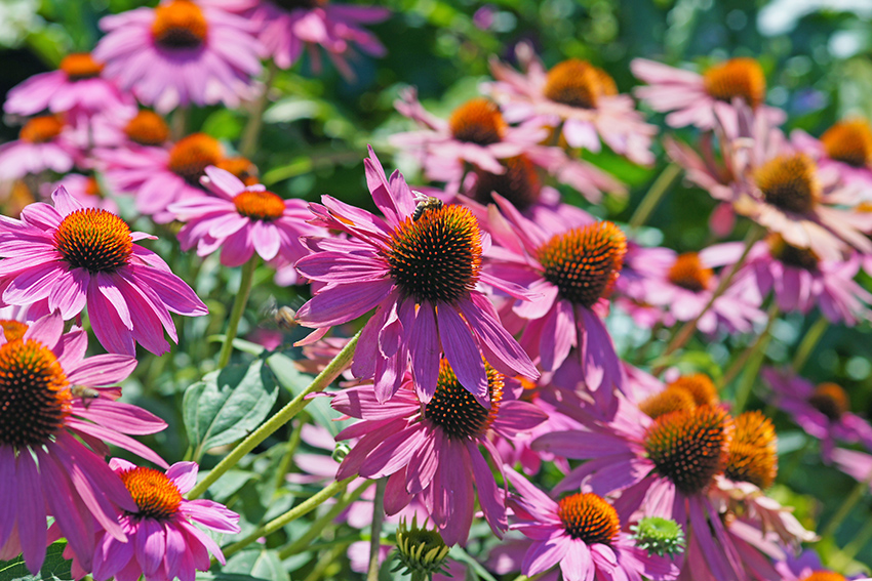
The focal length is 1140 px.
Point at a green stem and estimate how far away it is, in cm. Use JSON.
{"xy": [278, 418], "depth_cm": 37.0}
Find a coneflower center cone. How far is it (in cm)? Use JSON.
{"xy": [436, 254], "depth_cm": 36.8}
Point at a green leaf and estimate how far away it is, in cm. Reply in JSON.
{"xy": [228, 405], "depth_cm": 41.1}
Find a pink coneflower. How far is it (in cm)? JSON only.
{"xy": [409, 290], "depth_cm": 37.2}
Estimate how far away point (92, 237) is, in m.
0.368
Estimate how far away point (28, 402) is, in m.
0.335
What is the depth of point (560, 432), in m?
0.429
